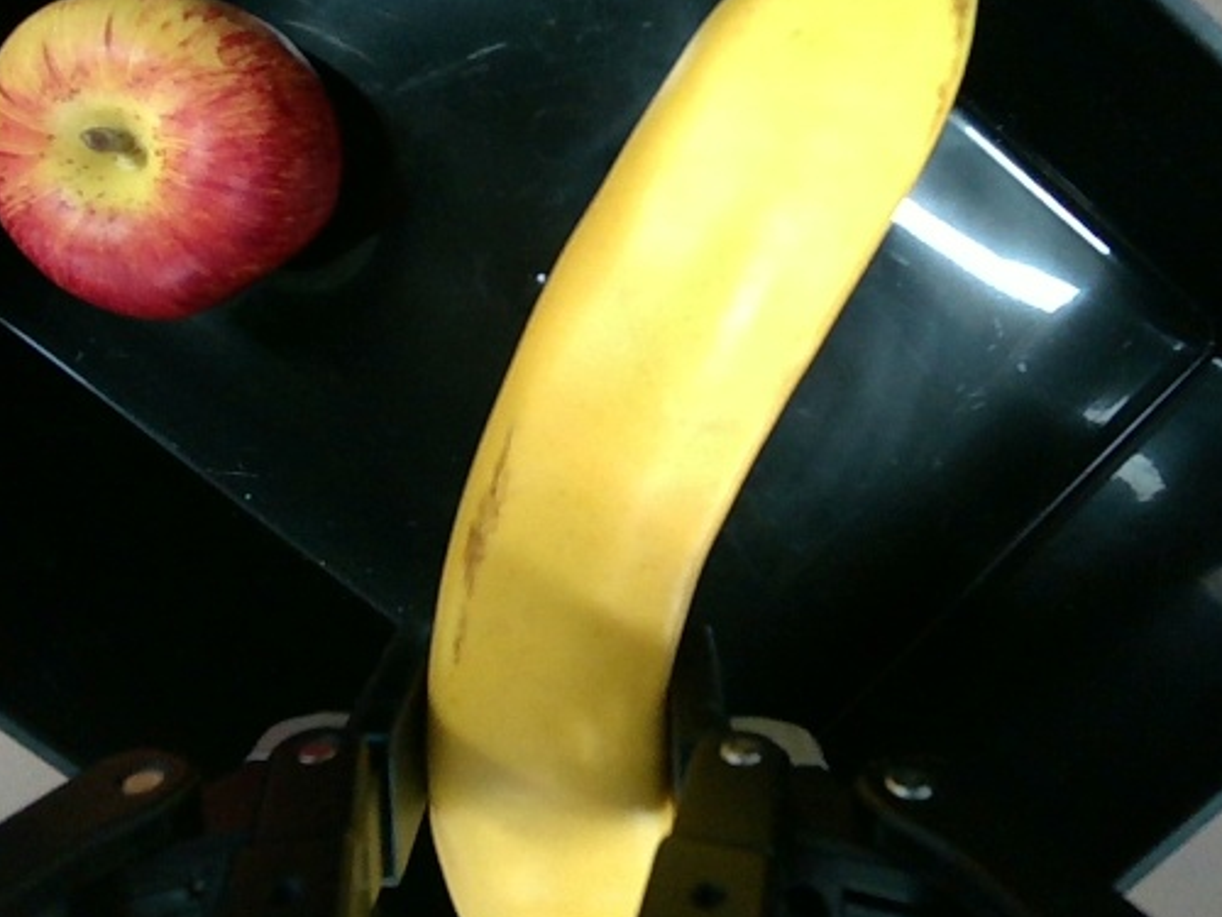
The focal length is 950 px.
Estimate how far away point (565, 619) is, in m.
0.126
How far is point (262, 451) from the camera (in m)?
0.278
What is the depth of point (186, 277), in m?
0.202
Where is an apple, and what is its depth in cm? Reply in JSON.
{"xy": [160, 155], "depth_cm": 19.2}
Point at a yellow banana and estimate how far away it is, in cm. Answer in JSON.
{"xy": [719, 248], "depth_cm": 11.7}
